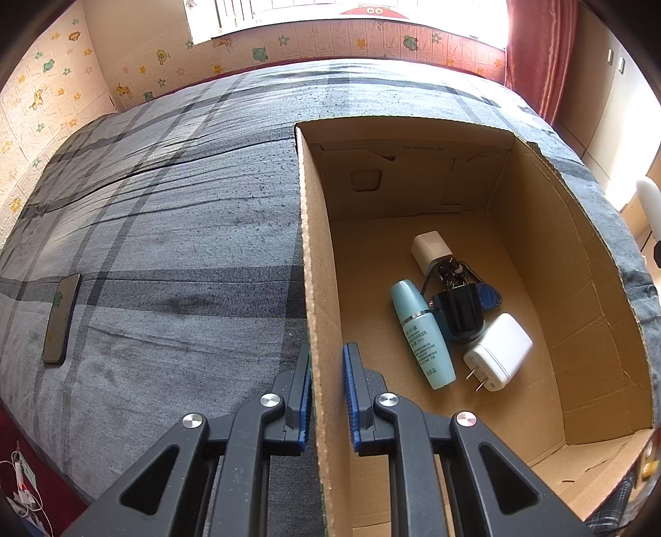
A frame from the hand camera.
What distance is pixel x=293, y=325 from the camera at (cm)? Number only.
20.7

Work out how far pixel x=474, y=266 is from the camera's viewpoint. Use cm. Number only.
22.1

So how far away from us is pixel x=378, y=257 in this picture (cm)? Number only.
23.2

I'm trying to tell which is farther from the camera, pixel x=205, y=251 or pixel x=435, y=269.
pixel x=205, y=251

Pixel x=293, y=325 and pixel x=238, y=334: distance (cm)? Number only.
4.9

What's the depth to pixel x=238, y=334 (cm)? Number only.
20.6

